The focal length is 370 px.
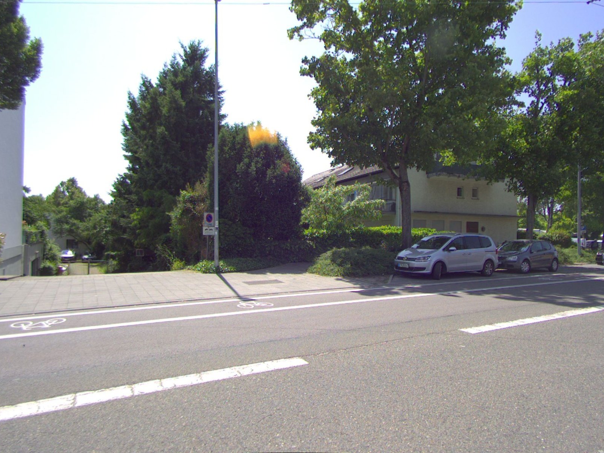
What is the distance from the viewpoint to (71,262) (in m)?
46.2

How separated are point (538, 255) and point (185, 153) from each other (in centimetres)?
2536

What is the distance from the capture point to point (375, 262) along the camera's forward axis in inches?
600

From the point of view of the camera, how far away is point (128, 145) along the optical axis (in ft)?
112

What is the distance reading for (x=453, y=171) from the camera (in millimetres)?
30384

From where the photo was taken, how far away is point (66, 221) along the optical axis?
56418 millimetres

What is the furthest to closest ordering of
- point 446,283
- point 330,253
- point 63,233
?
1. point 63,233
2. point 330,253
3. point 446,283

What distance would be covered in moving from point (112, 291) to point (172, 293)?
1.68 meters

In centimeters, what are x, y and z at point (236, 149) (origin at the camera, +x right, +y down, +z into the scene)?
(-299, -334, 1671)

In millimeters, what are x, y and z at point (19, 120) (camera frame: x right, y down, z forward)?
(-17263, -6198, 22373)

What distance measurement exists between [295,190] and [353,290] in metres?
8.56

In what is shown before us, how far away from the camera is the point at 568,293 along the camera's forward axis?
31.5 ft

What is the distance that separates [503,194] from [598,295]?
25.7m

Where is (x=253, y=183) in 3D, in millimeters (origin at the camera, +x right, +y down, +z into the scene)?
(-2115, -1795, 16207)

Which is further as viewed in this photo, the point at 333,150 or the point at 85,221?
the point at 85,221

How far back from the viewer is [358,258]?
14.8 m

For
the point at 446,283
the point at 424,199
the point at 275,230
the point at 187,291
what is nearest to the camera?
the point at 187,291

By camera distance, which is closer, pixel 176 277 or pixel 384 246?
pixel 176 277

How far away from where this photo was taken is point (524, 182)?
71.4ft

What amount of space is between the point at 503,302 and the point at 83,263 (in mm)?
49149

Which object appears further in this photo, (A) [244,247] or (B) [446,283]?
(A) [244,247]

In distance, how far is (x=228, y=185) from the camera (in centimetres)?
1632

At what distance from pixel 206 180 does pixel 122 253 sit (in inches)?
1088
